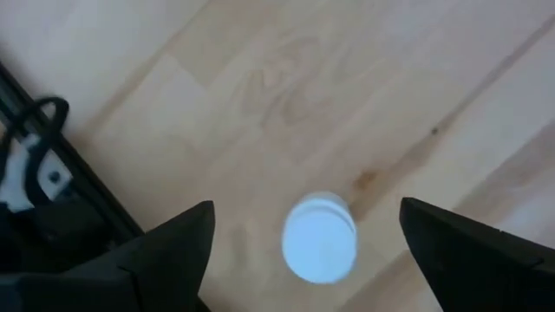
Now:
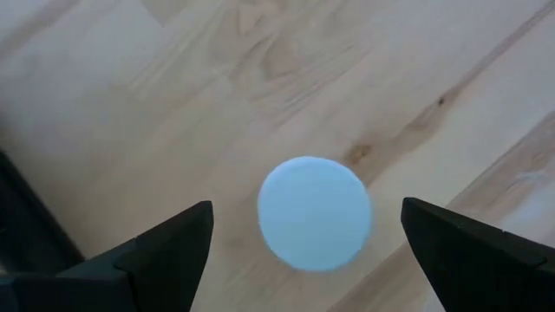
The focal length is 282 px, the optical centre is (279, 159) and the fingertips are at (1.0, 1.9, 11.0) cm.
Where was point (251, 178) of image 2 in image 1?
[279, 207]
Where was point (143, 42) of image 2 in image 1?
[194, 103]
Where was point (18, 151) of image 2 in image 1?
[118, 189]
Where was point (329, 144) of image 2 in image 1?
[340, 174]
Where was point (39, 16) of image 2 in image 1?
[124, 89]
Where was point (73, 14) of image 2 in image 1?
[145, 86]
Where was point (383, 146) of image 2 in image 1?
[386, 171]
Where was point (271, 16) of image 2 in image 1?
[288, 73]
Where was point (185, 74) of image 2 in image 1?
[226, 125]
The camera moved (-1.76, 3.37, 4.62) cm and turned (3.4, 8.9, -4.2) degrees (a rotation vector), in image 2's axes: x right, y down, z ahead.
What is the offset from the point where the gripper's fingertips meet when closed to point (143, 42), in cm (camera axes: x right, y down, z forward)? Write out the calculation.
Match in image 1: (194, 103)
Lens distortion: small
Corrected for the turn = (194, 103) rotated by (-3.4, -8.9, 4.2) degrees = (149, 109)
Parallax in y = 109 − 42 = 67 px
Pixels from centre = 109 − 159 = -50 px
Depth = (focal length × move down − pixels from centre × move ahead) ÷ parallax = (282 × 3.37 − (-50) × 4.62) ÷ 67 = (950.34 − (-231)) ÷ 67 = 1181.34 ÷ 67 = 17.6 cm
Right of the camera = (x − centre x) × depth ÷ focal length = (143 − 279) × 17.6 ÷ 282 = -8.5 cm
Down from the camera = (y − centre y) × depth ÷ focal length = (42 − 159) × 17.6 ÷ 282 = -7.3 cm
Offset = (right, down, depth) − fingertips = (-8.5, -7.3, 17.6) − (1.0, 1.9, 11.0) = (-9.5, -9.2, 6.6) cm
Would the fingertips close on that exact spot? no
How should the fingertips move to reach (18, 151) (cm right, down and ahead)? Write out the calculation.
Match in image 1: (118, 189)
Lens distortion: small
Corrected for the turn = (118, 189) rotated by (-3.4, -8.9, 4.2) degrees = (49, 195)
Parallax in y = 195 − 151 = 44 px
Pixels from centre = 195 − 159 = 36 px
Depth = (focal length × move down − pixels from centre × move ahead) ÷ parallax = (282 × 3.37 − 36 × 4.62) ÷ 44 = (950.34 − 166.32) ÷ 44 = 784.02 ÷ 44 = 17.8 cm
Right of the camera ≈ -16.7 cm
Down from the camera ≈ -0.5 cm
Offset = (right, down, depth) − fingertips = (-16.7, -0.5, 17.8) − (1.0, 1.9, 11.0) = (-17.7, -2.4, 6.8) cm
Would the fingertips close on that exact spot? no
